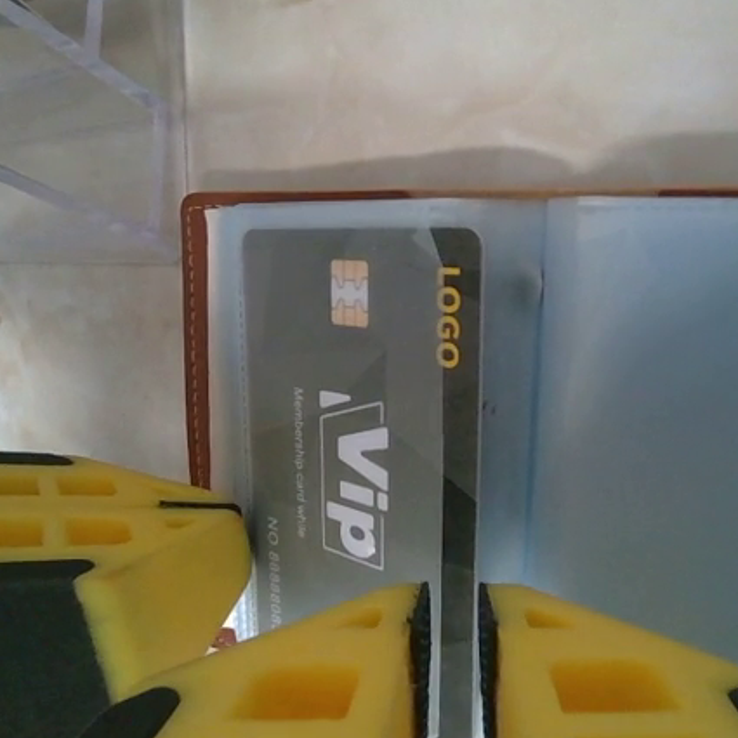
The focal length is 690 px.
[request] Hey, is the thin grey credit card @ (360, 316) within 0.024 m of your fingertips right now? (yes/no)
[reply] no
